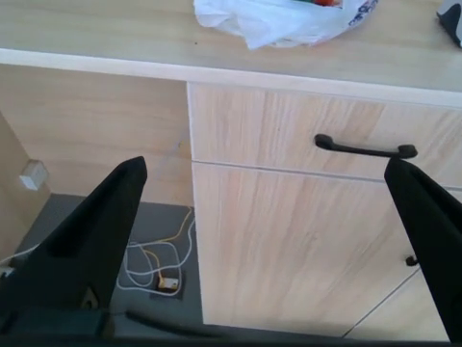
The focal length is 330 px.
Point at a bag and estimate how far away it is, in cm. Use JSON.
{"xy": [278, 23], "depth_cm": 31.5}
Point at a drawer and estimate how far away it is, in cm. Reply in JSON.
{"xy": [257, 125], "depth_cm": 40.1}
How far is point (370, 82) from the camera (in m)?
0.349
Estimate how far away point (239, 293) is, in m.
0.818
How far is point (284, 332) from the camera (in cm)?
104.6
